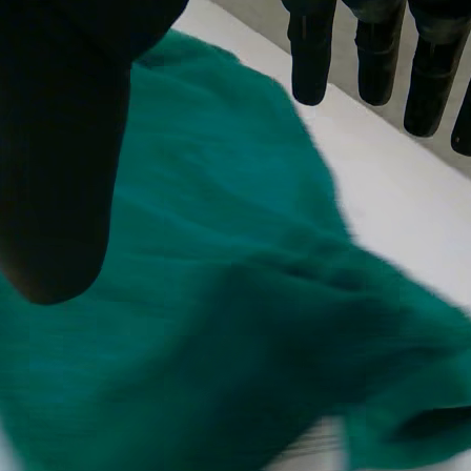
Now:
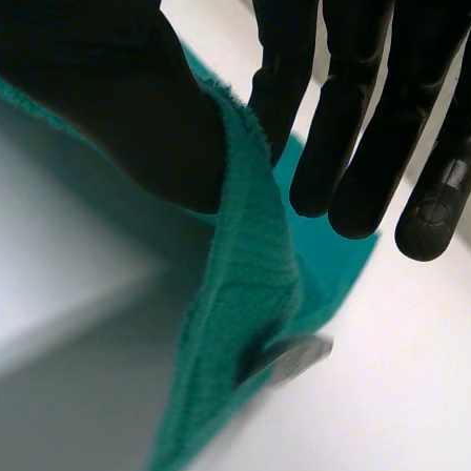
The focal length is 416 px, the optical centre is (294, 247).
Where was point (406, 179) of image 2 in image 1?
out of view
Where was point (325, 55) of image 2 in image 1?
hidden
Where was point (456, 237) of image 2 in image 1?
out of view
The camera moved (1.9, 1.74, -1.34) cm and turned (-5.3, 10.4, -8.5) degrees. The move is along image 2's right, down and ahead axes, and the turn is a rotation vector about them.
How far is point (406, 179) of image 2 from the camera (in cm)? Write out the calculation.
In image 1: out of view, so can't triangulate
Depth: about 71.3 cm
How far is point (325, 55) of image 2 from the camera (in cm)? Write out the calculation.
In image 1: hidden, so can't triangulate
Depth: about 71.8 cm
